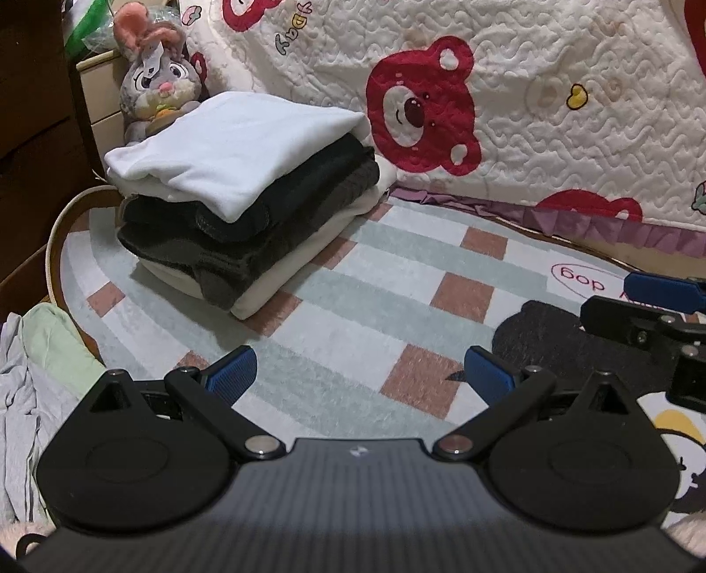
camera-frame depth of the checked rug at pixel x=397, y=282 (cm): 45.2
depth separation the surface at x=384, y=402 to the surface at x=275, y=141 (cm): 7.0
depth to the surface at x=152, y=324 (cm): 39.8
